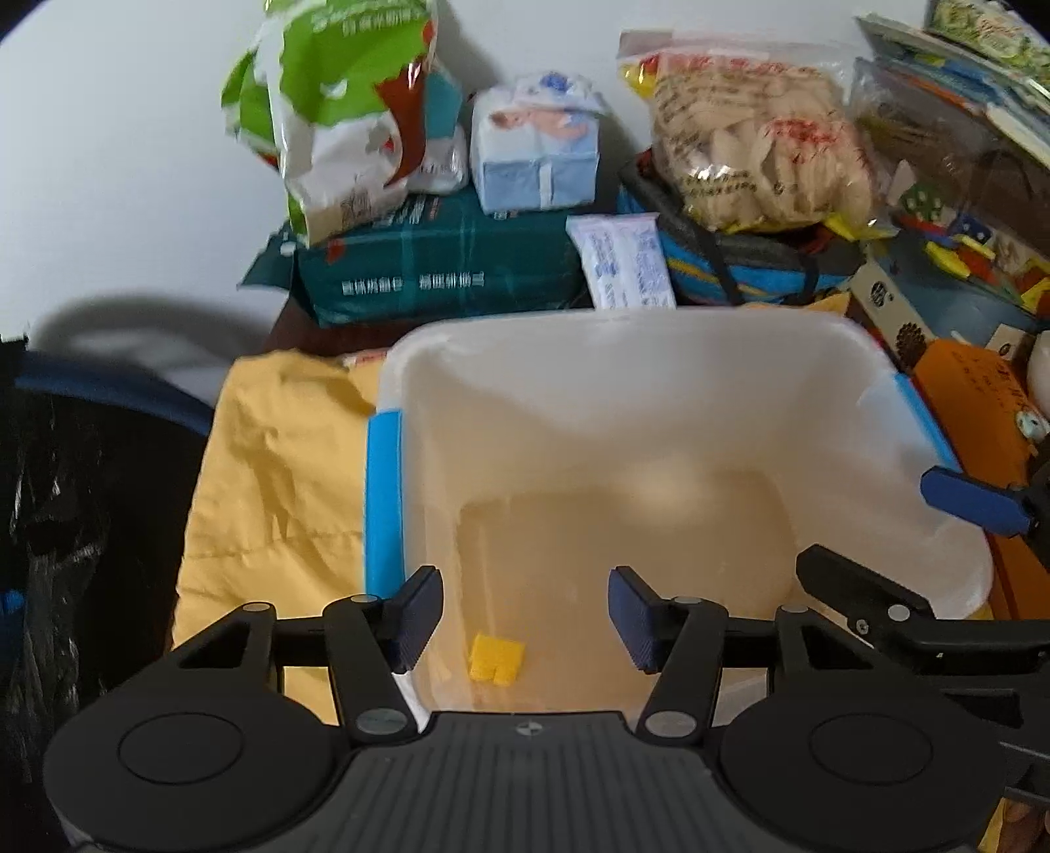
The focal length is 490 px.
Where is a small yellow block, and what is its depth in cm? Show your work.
Location: (497, 659)
Endpoints: (468, 655), (521, 667)
Apparent span = sqrt((521 - 468)**2 + (667 - 655)**2) = 54 px
Actual span ~ 3.1 cm
Depth = focal length * actual span / apparent span = 490 * 3.1 / 54 = 28.1 cm
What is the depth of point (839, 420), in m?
0.261
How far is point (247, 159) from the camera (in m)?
0.453
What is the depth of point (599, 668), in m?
0.272
